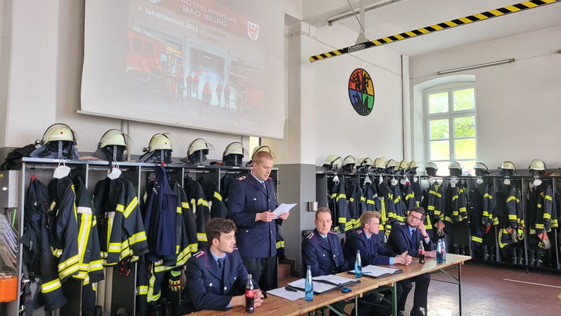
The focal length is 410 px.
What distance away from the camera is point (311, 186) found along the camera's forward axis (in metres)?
6.77

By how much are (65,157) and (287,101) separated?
387 centimetres

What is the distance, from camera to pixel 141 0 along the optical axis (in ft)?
14.6

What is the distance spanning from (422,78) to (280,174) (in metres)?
4.93

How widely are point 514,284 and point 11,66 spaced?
7.17m

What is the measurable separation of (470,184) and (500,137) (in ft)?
3.88

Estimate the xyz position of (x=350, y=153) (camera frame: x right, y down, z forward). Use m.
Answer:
(1.38, -0.10, 8.20)

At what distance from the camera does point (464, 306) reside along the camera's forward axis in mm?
5180

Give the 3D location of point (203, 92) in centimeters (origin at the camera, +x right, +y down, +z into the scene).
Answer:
(-94, -80, 506)

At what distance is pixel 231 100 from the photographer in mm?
5391

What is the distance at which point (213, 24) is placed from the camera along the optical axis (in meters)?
5.22

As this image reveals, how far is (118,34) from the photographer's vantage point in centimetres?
427

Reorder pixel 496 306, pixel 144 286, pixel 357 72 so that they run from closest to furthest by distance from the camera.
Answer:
pixel 144 286 → pixel 496 306 → pixel 357 72

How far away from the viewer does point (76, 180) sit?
3746 millimetres

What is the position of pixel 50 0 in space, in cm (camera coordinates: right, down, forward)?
(-214, -146, 385)

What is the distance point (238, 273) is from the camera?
295 centimetres

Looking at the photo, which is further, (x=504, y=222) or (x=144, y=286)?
(x=504, y=222)

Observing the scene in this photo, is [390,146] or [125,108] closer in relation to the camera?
[125,108]

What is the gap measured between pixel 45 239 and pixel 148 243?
949mm

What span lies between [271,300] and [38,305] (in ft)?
7.10

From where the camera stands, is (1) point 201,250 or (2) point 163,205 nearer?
(1) point 201,250

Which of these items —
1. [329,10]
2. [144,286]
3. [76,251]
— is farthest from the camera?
[329,10]

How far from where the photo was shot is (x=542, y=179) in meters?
7.58
